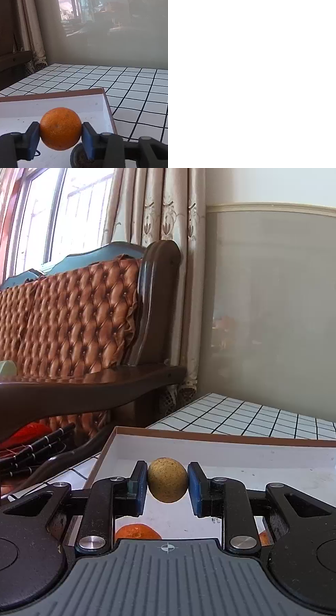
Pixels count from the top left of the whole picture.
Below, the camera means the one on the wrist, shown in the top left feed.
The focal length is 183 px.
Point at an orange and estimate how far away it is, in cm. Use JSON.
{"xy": [60, 128], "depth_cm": 13.0}
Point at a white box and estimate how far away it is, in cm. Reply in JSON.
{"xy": [7, 112], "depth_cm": 34.6}
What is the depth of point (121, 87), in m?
0.413
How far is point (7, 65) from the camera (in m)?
0.595
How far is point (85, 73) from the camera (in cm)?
54.2
